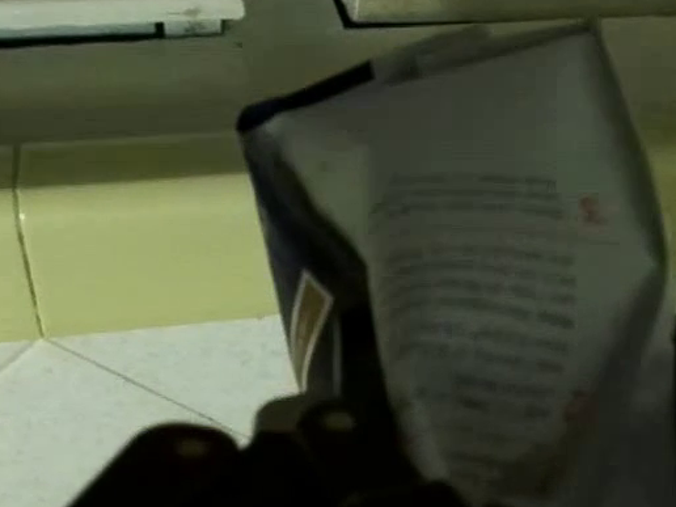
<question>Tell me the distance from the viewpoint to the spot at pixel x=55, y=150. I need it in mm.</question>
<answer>281 mm</answer>
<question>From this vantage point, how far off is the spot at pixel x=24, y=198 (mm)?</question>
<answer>267 mm</answer>
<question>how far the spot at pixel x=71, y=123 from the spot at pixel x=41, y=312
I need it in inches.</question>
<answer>2.4 in</answer>
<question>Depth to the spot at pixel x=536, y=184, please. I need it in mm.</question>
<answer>177 mm</answer>
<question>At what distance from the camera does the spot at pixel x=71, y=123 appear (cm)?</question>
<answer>30.4 cm</answer>
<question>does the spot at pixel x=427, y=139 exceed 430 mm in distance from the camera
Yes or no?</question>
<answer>no</answer>
